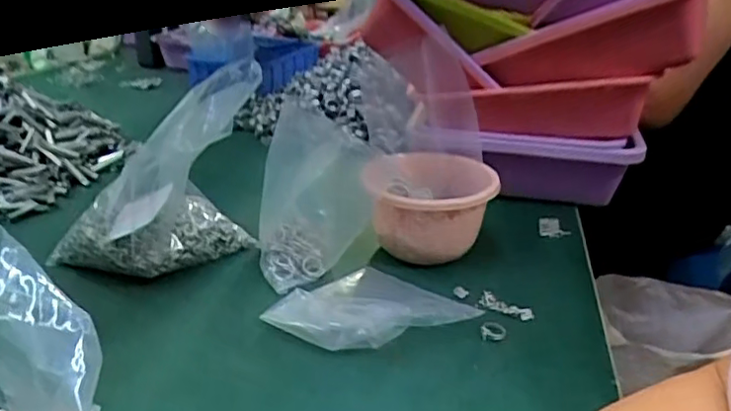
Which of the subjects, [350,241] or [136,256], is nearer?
[136,256]

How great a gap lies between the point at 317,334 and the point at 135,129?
1081 mm

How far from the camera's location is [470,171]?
69.3 cm

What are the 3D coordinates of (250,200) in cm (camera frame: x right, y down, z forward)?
(-20.1, -0.9, 105.6)

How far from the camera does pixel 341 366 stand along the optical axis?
0.502 metres

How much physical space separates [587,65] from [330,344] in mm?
395

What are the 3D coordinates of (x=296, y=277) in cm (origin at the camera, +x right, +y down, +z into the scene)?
(-7.1, 7.4, 62.5)

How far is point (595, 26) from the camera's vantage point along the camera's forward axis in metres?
0.618

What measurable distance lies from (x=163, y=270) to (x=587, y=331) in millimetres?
413

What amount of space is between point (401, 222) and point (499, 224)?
0.156 meters

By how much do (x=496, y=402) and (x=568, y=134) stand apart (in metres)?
0.358

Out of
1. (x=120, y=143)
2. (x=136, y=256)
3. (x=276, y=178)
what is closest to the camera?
(x=136, y=256)

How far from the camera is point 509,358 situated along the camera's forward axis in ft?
1.704

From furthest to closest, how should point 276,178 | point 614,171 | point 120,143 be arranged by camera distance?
point 120,143
point 614,171
point 276,178

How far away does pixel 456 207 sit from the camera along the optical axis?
591mm

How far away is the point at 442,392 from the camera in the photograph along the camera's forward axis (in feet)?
1.559

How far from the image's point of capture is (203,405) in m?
0.465

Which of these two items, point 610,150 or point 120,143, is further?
point 120,143

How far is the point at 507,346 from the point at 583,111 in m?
0.302

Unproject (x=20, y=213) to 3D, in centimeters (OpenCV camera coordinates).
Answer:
(-42.6, 1.0, 74.6)

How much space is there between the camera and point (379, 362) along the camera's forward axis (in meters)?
0.503

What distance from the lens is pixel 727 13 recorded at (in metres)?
0.900

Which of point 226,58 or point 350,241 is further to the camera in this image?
point 226,58
